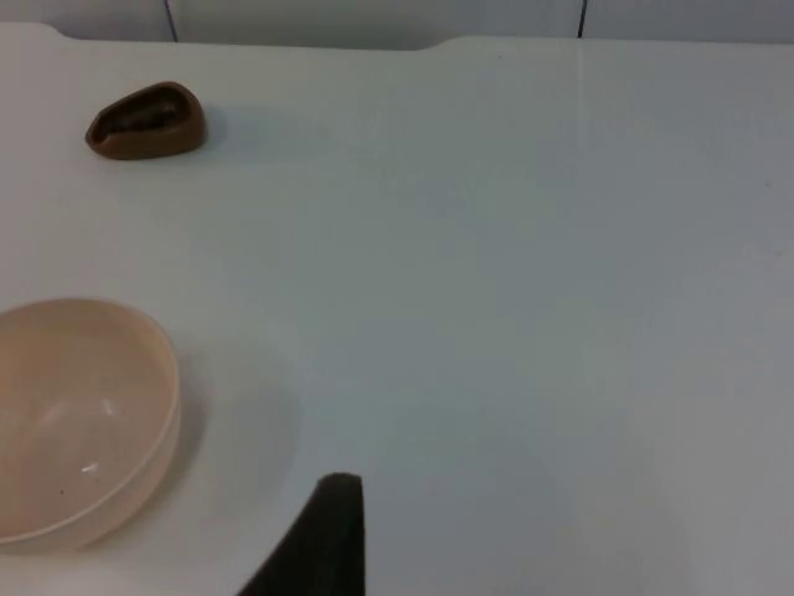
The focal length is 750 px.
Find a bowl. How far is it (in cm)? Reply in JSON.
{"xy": [89, 371], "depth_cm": 45.9}
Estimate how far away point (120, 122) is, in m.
0.611
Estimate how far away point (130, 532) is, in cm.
41.4
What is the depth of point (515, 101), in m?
0.662
